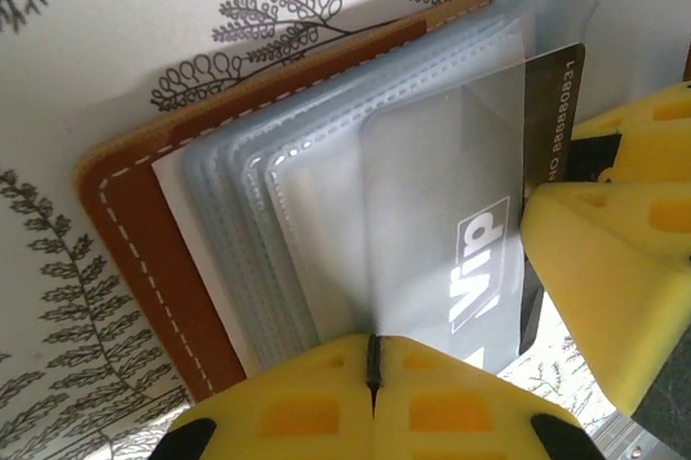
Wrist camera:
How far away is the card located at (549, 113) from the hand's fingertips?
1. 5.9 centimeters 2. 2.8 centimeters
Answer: 1. 5.9 centimeters
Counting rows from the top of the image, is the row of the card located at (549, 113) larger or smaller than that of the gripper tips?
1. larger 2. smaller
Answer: 2. smaller
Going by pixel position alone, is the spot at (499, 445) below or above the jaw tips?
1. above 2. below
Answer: 2. below
